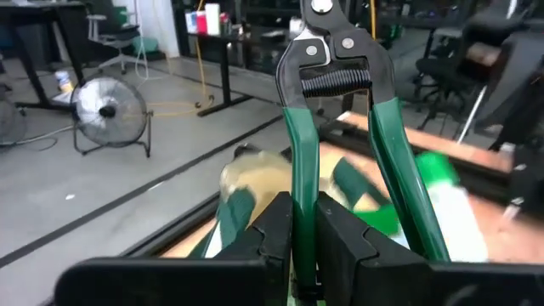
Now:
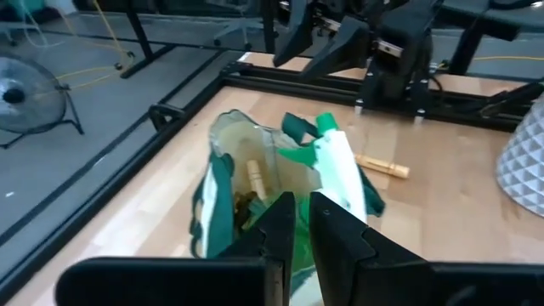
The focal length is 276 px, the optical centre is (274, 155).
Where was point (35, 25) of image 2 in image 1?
[145, 61]
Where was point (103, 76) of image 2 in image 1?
[183, 110]
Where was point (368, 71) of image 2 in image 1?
[517, 164]
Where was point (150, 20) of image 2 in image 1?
[236, 73]
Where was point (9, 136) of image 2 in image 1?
[91, 145]
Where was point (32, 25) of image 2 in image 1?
[143, 61]
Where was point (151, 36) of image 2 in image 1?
[233, 85]
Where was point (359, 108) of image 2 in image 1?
[515, 210]
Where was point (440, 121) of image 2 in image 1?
out of view
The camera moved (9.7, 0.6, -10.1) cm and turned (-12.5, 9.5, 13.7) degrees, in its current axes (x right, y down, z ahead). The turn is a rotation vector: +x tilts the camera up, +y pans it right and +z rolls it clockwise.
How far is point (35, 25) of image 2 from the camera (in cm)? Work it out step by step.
Match in image 1: (145, 61)
Lens distortion: small
With the camera's turn undone = (145, 61) rotated by (12.5, -9.5, -13.7) degrees = (35, 21)
Disparity in y = 21 - 25 = -4 px, too small to triangulate
Depth by eye ≈ 346.4 cm
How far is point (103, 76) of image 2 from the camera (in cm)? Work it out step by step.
Match in image 1: (183, 110)
Lens distortion: small
With the camera's turn undone = (183, 110) rotated by (12.5, -9.5, -13.7) degrees = (105, 72)
Disparity in y = 72 - 76 = -4 px, too small to triangulate
Depth by eye ≈ 263.3 cm
